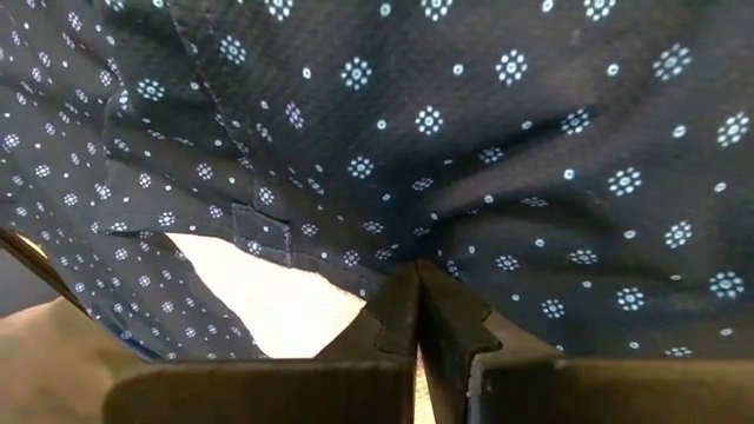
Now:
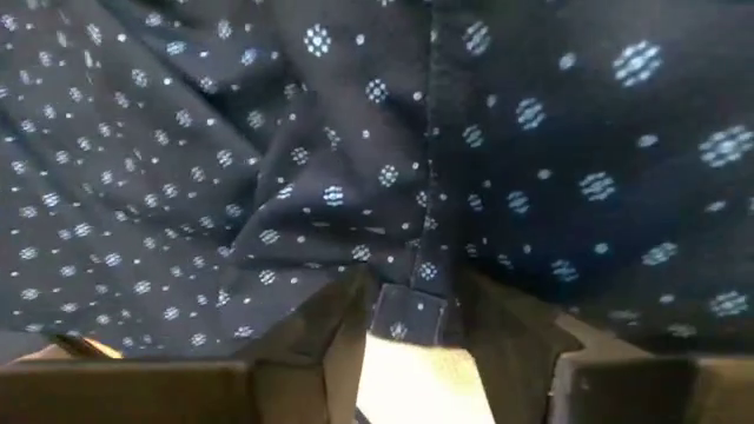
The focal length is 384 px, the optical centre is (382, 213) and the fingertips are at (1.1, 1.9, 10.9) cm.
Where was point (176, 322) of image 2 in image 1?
[76, 210]
